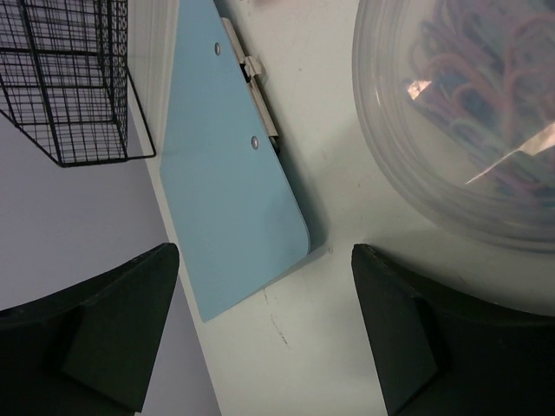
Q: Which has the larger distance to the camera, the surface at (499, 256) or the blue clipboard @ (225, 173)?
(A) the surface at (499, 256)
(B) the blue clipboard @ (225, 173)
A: B
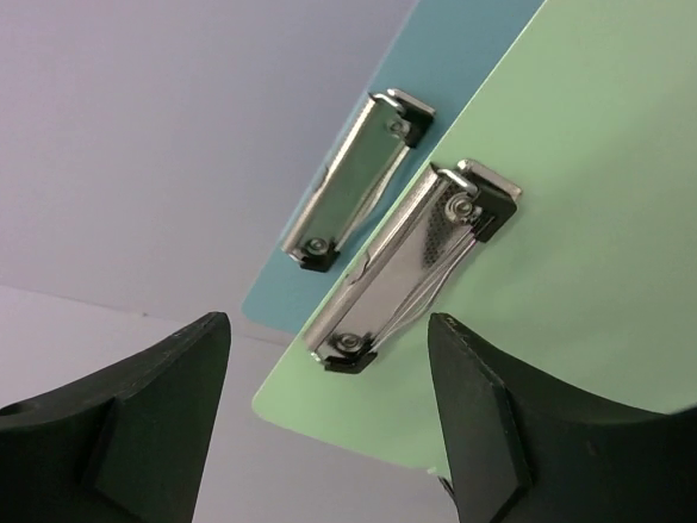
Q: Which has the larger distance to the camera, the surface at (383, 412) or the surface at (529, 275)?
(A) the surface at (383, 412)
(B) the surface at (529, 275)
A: A
